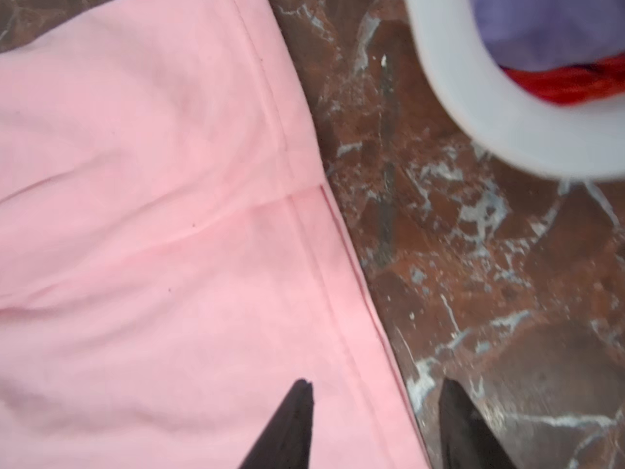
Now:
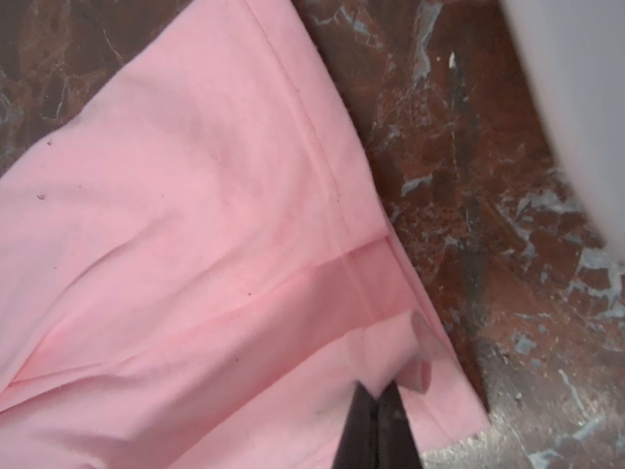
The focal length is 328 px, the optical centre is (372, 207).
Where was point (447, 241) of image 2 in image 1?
[369, 194]
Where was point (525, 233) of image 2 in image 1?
[425, 192]
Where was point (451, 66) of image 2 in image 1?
[383, 65]
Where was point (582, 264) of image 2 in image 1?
[461, 217]
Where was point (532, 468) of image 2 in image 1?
[417, 373]
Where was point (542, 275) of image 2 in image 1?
[434, 224]
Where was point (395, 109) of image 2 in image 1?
[338, 89]
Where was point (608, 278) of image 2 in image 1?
[477, 228]
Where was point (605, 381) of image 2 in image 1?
[471, 303]
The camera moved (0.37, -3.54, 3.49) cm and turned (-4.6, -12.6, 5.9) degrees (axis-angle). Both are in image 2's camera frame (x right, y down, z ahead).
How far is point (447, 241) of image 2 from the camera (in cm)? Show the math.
Same point in image 1: (369, 194)
Lens distortion: small
Without the rotation = (369, 194) rotated by (4.6, 12.6, -5.9) degrees = (440, 163)
Shift in y = 163 - 241 = -78 px
Pixels from centre = 163 - 207 = -44 px
Depth = (focal length * move down - pixels from centre * move ahead) / shift = (328 * (-3.54) - (-44) * 3.49) / (-78) = (-1161.12 - (-153.56)) / (-78) = -1007.56 / (-78) = 12.9 cm
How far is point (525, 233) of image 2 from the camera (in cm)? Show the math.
Same point in image 1: (425, 192)
Lens distortion: small
Without the rotation = (425, 192) rotated by (4.6, 12.6, -5.9) degrees = (500, 154)
Shift in y = 154 - 233 = -79 px
Pixels from centre = 154 - 207 = -53 px
Depth = (focal length * move down - pixels from centre * move ahead) / shift = (328 * (-3.54) - (-53) * 3.49) / (-79) = (-1161.12 - (-184.97)) / (-79) = -976.15 / (-79) = 12.4 cm
